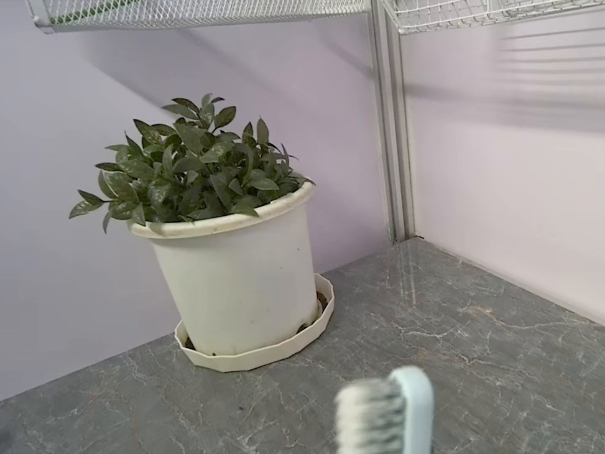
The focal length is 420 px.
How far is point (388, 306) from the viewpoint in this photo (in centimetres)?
46.2

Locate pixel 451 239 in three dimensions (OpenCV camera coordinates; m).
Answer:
(0.212, 0.015, 0.559)

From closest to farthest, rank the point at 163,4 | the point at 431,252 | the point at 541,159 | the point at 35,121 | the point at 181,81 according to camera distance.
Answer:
the point at 163,4, the point at 541,159, the point at 35,121, the point at 181,81, the point at 431,252

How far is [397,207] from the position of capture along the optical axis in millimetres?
640

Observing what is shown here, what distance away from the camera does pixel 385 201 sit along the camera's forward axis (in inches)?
25.59

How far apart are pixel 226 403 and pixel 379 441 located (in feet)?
1.088

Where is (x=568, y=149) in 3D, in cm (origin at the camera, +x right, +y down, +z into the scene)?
(25.8, -7.1, 36.3)

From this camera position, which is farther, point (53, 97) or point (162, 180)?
point (53, 97)

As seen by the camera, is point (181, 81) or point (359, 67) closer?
point (181, 81)

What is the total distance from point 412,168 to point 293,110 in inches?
7.35

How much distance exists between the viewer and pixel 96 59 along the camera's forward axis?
0.484m

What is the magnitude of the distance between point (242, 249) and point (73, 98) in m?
0.241

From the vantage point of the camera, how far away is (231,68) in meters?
0.533

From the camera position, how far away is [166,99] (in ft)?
1.685

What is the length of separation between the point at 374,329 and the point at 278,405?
12.1 cm

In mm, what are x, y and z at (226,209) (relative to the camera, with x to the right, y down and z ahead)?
(-59, -13, 385)

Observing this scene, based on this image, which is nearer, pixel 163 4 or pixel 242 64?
pixel 163 4

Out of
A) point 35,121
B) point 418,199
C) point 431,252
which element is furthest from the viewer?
point 418,199

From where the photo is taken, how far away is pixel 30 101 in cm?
47.2

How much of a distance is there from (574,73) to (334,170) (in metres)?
0.334

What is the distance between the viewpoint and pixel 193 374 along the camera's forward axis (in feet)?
1.409

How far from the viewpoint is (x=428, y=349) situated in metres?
0.376

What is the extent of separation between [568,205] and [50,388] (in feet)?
1.758
